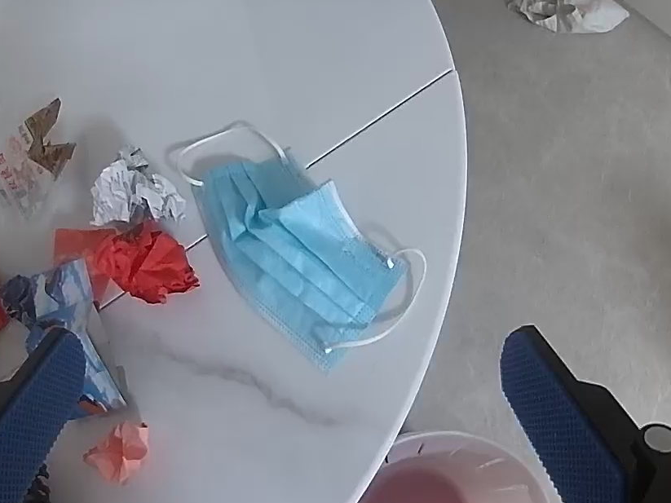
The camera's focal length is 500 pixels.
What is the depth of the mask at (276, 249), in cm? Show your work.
Real span ≈ 9.3 cm
Opposite edges: (242, 294), (331, 181)
Span in pixels = √((331 - 242)² + (294 - 181)²) = 144 px
Depth = focal length · real span / span in pixels = 500 · 9.3 / 144 = 32.3 cm
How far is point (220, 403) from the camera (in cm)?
28.9
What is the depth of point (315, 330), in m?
0.303
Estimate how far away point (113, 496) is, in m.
0.261
